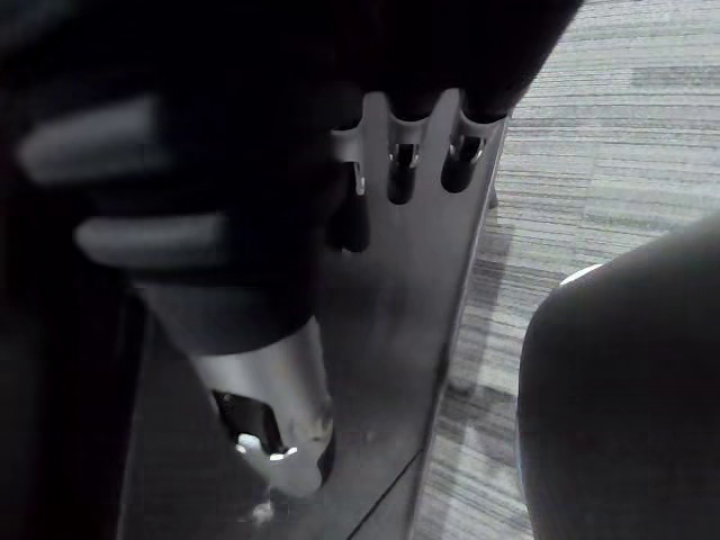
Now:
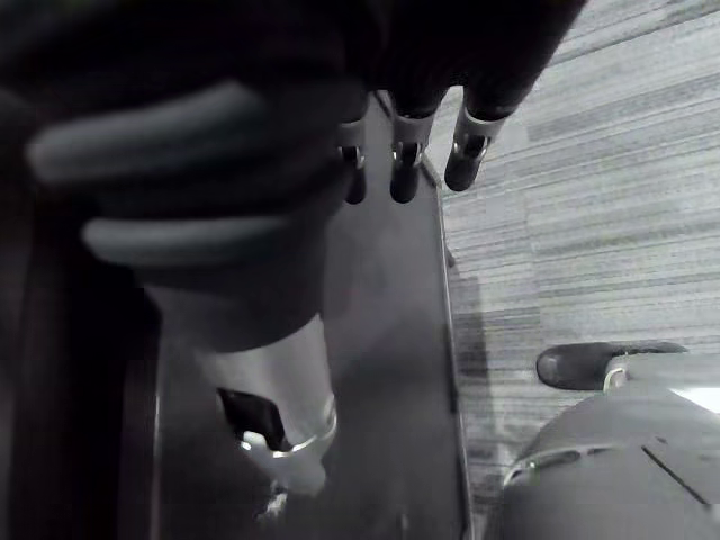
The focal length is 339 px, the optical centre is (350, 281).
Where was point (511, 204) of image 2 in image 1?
[580, 156]
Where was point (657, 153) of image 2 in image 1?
out of view
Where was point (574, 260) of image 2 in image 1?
[622, 236]
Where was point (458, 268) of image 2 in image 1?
[498, 211]
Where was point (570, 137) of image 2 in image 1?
[678, 94]
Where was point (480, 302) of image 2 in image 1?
[508, 253]
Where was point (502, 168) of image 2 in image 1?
[587, 110]
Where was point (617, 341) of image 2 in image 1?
hidden
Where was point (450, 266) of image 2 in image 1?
[490, 208]
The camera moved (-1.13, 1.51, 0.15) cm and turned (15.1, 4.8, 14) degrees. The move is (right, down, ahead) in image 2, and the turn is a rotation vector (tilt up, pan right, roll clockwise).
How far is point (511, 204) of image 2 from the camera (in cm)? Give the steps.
Match in image 1: (580, 156)
Lens distortion: small
With the camera's turn undone = (580, 156) rotated by (-15.1, -4.8, -14) degrees = (504, 211)
Shift in x = 504 - 511 = -7 px, too small to triangulate
Depth by eye ≈ 64.9 cm
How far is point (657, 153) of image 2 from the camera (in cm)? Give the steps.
Match in image 1: out of view, so can't triangulate
Depth by eye ≈ 55.4 cm
